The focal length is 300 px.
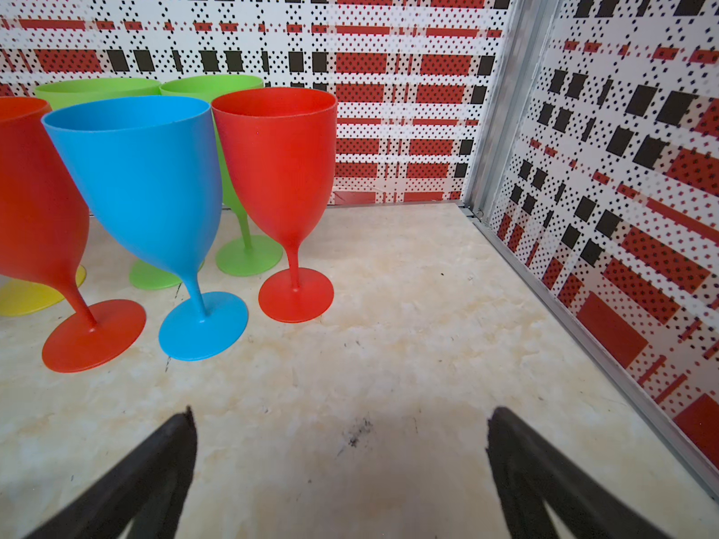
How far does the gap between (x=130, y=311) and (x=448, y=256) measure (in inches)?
13.45

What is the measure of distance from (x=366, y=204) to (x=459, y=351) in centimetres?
30.9

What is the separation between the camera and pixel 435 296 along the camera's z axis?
316 mm

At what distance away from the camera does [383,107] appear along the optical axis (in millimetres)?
440

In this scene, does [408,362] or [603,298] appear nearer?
[408,362]

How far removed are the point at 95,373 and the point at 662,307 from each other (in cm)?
48.0

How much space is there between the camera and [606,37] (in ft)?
1.036

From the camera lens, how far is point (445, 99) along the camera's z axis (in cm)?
44.6

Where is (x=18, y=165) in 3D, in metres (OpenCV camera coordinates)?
(-0.187, -0.053, 0.150)

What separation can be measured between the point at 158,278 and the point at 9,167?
0.559ft

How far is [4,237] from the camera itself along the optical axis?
0.516 feet

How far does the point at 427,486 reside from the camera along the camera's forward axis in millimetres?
187

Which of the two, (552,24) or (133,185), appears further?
(552,24)

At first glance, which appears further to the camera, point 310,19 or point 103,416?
point 310,19

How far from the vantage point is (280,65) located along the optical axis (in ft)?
1.280

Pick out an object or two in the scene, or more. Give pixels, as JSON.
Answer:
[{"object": "red glass", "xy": [276, 154]}, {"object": "blue glass", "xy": [146, 178]}]

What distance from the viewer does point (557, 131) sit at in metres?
0.383

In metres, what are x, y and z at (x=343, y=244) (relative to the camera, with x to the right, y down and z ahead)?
(-0.021, -0.030, 0.380)
